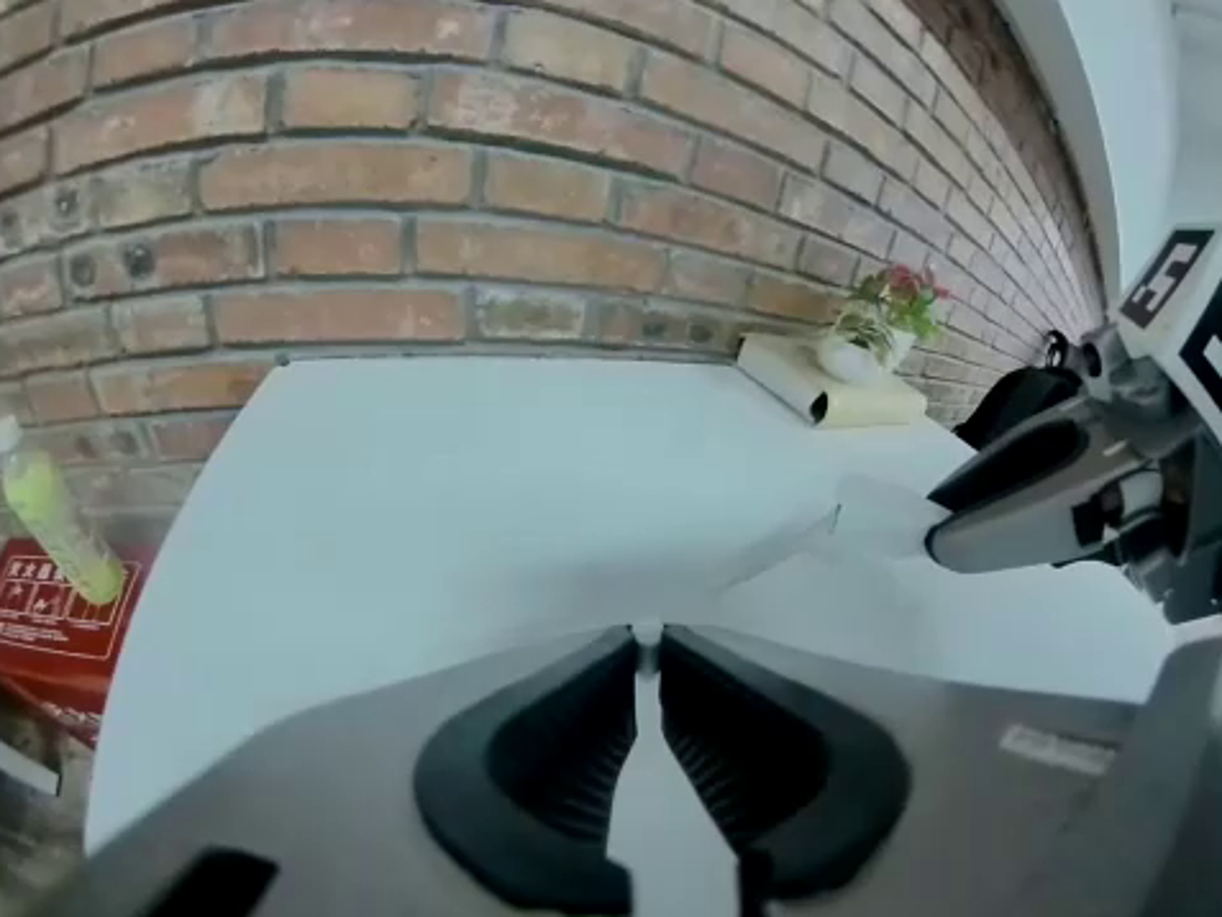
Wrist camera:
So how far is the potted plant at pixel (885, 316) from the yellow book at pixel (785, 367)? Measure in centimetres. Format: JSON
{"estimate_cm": 15.9}
